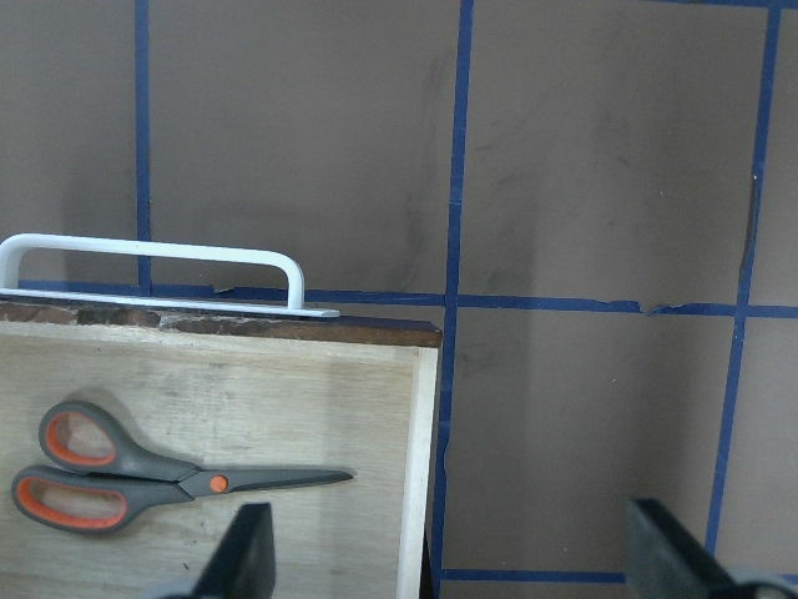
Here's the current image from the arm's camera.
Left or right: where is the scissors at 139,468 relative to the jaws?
Pretty sure it's left.
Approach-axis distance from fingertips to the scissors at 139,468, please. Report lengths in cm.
Estimated 18 cm.
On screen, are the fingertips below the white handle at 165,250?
Yes.
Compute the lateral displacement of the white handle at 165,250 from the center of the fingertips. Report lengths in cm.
Close to 14 cm to the left.
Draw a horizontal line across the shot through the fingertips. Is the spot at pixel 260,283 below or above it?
The spot at pixel 260,283 appears above the fingertips in the shot.
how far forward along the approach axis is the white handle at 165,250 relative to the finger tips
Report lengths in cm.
Roughly 16 cm ahead of the tips.
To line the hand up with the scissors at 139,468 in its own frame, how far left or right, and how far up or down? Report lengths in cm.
It's 17 cm to the left and 6 cm down.
